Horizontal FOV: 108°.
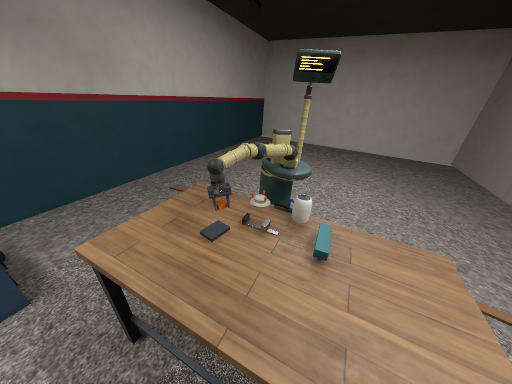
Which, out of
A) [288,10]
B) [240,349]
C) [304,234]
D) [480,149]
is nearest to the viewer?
[240,349]

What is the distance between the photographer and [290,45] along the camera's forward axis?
6.34m

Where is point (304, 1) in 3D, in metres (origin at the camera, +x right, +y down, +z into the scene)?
(0.967, -3.797, 3.720)

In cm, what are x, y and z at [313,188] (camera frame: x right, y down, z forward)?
(112.1, -6.8, 363.7)

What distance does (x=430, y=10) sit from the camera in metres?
3.75

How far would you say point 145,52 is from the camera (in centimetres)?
312.7

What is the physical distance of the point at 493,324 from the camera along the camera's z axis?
1534 millimetres

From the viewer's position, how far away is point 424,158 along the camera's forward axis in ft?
19.46

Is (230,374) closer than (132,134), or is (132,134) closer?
(230,374)

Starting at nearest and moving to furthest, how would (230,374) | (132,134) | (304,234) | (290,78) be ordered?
(304,234)
(230,374)
(132,134)
(290,78)

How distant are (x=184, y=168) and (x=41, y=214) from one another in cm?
226.2

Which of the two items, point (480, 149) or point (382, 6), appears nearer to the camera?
point (382, 6)

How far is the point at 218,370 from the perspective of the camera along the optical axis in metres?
1.18

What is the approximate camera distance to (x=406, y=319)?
696 mm

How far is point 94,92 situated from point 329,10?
4.82 meters

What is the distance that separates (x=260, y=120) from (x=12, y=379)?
7.80 m

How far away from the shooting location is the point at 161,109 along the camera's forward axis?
3620 millimetres

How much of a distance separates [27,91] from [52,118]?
314 mm

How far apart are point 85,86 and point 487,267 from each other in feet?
17.88

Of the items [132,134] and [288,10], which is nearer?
[132,134]

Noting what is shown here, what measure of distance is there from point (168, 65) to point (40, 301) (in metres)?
3.87

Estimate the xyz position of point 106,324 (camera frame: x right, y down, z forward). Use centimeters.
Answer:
(-109.9, 97.4, 137.2)

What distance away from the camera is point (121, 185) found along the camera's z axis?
3292mm
